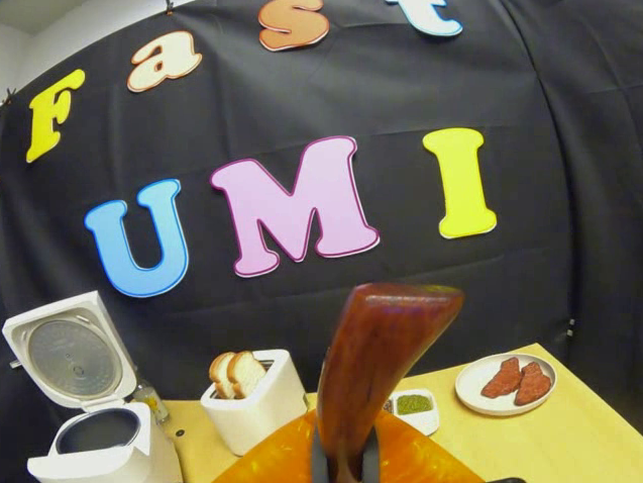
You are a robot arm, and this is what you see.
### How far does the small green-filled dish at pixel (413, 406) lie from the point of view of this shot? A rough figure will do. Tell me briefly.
Around 20 in.

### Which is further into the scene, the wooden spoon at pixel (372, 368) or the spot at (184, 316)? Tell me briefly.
My answer is the spot at (184, 316).

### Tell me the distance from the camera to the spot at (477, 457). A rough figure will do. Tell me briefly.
That's 13 in.

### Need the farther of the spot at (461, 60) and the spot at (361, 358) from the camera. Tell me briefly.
Looks like the spot at (461, 60).

